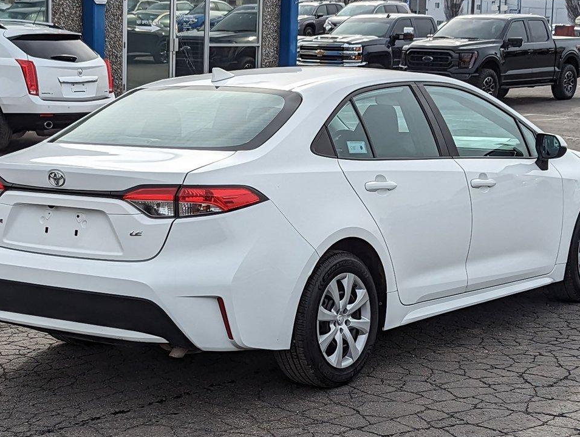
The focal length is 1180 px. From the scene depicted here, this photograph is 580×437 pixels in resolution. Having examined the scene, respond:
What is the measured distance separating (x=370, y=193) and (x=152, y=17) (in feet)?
57.4

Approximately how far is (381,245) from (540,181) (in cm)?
169

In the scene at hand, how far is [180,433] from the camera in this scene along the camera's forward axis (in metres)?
5.21

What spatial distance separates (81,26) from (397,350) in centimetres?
1617

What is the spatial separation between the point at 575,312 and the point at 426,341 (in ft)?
4.11

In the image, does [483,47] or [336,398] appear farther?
[483,47]

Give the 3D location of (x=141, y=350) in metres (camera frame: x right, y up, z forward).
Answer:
(-0.83, -0.73, 6.55)

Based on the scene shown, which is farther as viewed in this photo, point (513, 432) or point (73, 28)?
point (73, 28)

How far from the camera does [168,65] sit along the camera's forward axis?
23.2 meters

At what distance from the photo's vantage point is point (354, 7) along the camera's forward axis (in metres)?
46.8

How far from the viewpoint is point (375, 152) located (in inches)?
245

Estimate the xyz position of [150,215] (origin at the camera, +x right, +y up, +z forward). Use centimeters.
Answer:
(-62, 1, 527)

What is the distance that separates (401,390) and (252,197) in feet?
4.31

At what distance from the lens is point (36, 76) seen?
14.8 m

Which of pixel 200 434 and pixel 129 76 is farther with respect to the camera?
pixel 129 76

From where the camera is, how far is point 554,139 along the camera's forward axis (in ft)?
24.0

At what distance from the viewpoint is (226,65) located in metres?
24.6

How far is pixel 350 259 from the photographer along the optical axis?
5789 mm

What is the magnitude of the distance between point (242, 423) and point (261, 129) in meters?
1.44

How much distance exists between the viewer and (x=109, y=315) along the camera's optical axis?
5299 mm

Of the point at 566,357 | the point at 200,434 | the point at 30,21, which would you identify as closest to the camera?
the point at 200,434

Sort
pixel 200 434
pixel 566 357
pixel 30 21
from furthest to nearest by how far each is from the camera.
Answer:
pixel 30 21 > pixel 566 357 > pixel 200 434

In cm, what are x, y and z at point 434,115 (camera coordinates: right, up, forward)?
(82, 58, 671)
